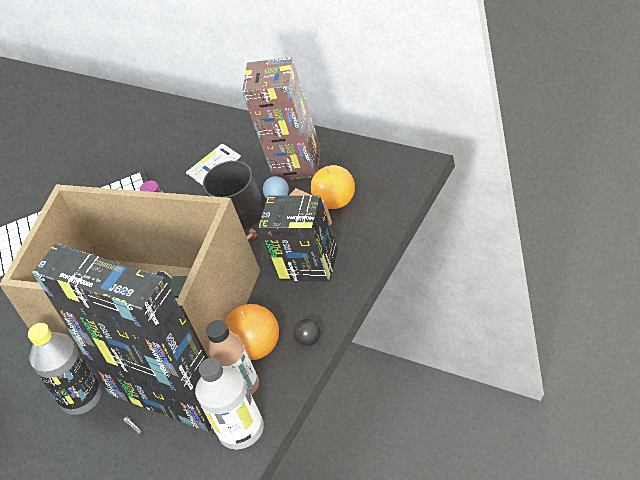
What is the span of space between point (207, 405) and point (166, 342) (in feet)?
0.361

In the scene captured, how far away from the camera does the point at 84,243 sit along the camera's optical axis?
195.0 cm

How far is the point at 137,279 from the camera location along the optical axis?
1538mm

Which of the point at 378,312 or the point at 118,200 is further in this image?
the point at 378,312

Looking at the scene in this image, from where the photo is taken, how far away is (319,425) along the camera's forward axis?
2.807 metres

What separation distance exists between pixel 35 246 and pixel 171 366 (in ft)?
1.175

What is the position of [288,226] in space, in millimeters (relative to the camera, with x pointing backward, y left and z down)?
(-1770, 46, -20)

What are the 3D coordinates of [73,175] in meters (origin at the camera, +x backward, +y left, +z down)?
(-2.146, 0.438, -0.115)

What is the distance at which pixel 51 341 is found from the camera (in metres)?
1.703

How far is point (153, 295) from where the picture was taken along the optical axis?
152.0 centimetres

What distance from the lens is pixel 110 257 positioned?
1978 millimetres

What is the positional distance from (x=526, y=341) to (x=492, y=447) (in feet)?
0.893

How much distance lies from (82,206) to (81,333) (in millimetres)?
285

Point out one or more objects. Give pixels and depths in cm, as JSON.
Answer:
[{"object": "mug", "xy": [233, 182], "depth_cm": 199.4}, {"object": "bottle", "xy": [228, 405], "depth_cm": 161.2}]

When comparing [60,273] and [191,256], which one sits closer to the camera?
[60,273]

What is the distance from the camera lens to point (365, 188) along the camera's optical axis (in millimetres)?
1964

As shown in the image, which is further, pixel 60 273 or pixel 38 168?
pixel 38 168

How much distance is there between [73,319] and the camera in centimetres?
164.5
